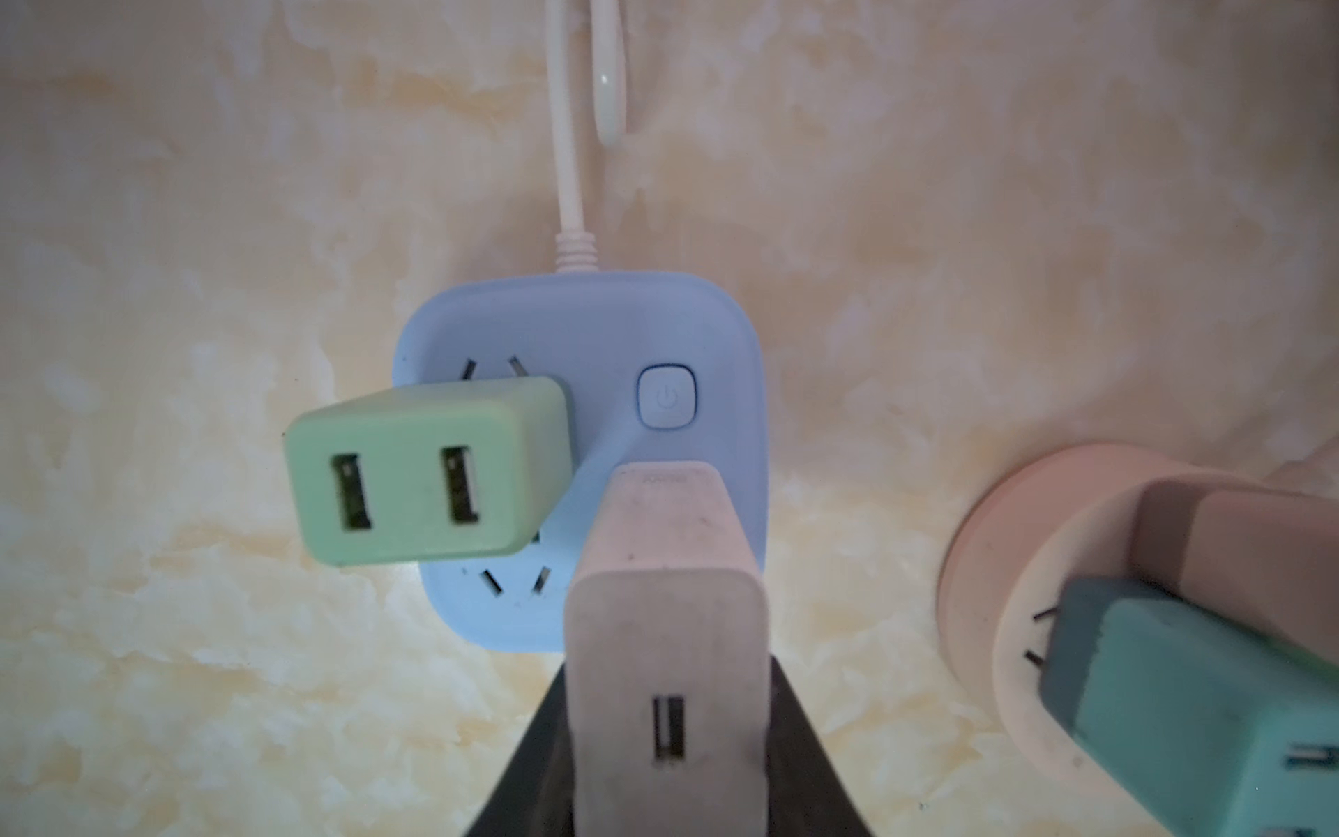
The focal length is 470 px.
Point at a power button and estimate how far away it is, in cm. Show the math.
Position in the image: (667, 396)
Edge pixels: (637, 397), (697, 397)
Size in pixels = 697 − 637 = 60 px
Actual size ≈ 1.5 cm
Distance = focal length × actual size / size in pixels = 470 × 1.5 / 60 = 11.8 cm
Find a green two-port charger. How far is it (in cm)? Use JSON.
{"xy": [420, 478], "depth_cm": 7.9}
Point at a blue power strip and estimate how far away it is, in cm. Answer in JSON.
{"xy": [717, 326], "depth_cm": 11.7}
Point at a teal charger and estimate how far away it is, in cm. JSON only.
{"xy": [1196, 689], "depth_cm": 9.9}
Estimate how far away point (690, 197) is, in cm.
14.0
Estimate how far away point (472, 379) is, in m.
0.119
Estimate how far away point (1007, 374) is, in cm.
15.1
